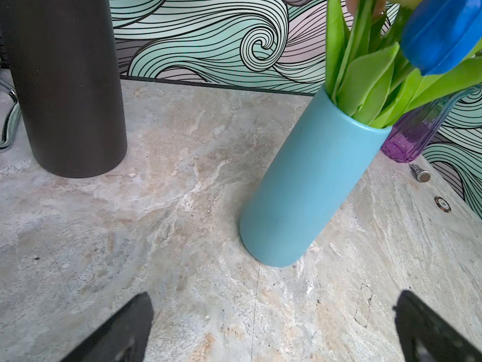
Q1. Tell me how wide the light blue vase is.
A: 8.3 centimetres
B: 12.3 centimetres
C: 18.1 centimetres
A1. A: 8.3 centimetres

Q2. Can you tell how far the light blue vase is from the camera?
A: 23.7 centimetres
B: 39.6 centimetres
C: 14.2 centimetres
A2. A: 23.7 centimetres

